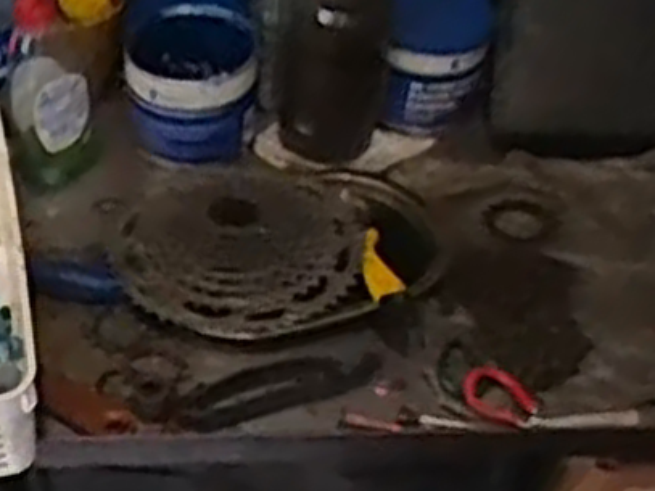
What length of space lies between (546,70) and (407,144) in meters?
0.123

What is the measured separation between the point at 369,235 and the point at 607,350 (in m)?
0.180

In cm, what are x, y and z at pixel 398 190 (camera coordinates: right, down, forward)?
(5.3, -4.1, 95.1)

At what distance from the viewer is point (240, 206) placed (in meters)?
0.877

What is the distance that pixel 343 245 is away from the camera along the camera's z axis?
2.860ft

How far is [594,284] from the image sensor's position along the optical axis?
905 millimetres

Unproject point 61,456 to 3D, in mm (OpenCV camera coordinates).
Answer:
(-169, 134, 764)

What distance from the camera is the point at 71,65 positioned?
3.106ft

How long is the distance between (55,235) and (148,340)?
0.478 ft

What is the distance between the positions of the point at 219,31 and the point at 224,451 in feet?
1.213

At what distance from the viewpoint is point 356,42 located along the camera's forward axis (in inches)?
36.30

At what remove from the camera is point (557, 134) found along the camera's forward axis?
989mm

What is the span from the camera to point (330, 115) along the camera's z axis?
96.2cm

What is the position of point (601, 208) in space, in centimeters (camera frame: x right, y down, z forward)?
(20.9, -2.7, 98.0)

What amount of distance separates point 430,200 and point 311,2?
6.88 inches

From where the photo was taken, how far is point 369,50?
37.62 inches

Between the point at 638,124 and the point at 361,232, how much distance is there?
26.0 centimetres

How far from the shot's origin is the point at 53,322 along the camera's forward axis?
0.831 metres
